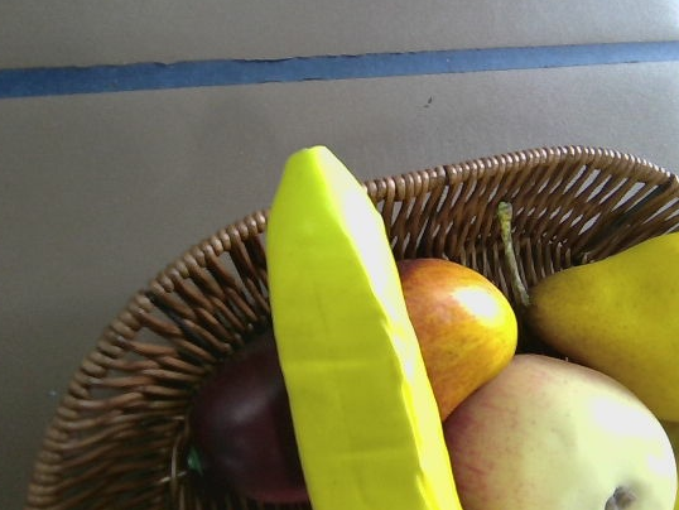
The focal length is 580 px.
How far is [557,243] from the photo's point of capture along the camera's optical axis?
263mm

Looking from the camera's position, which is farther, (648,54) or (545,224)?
(648,54)

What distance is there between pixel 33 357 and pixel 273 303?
4.24 inches

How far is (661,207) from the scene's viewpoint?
0.252 metres

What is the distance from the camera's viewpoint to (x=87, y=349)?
0.215m

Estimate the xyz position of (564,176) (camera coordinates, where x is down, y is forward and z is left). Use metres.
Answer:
(-0.032, 0.233, -0.091)

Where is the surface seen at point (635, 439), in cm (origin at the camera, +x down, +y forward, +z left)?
(6.3, 19.8, -10.1)

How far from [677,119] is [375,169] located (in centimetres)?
17.3

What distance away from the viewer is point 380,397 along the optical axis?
0.145 metres

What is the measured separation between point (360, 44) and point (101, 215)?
0.126 meters

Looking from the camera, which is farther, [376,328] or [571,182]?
[571,182]

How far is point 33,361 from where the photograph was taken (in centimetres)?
21.0

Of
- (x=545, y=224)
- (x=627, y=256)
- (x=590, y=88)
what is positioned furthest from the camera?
(x=590, y=88)

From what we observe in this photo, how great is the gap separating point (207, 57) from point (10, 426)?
153 millimetres

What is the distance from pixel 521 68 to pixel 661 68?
8.6 centimetres

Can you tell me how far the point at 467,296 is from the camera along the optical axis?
201 mm

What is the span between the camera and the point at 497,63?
0.267 metres

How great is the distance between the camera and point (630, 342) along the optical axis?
0.723 feet

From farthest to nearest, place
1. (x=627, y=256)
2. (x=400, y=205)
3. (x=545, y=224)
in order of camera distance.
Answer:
(x=545, y=224) → (x=627, y=256) → (x=400, y=205)

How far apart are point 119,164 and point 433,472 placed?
155 mm

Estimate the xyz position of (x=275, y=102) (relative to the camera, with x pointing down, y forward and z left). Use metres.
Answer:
(-0.062, 0.235, 0.026)

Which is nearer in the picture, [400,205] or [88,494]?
[88,494]

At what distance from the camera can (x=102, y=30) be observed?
21.5 centimetres
